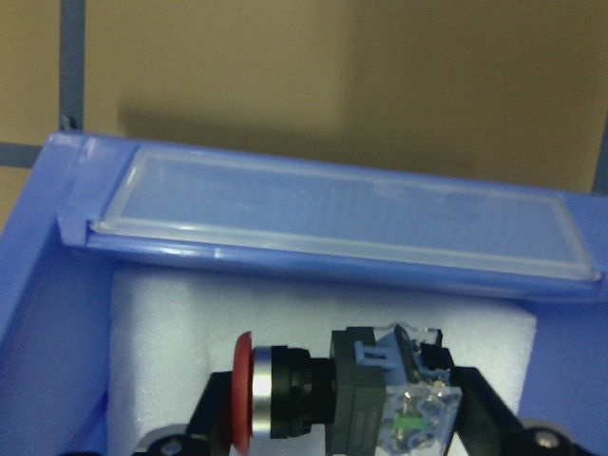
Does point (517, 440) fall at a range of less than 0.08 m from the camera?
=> No.
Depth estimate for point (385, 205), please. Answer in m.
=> Roughly 0.151 m.
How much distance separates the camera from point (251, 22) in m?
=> Roughly 0.191 m.
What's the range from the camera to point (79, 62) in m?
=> Roughly 0.190 m.
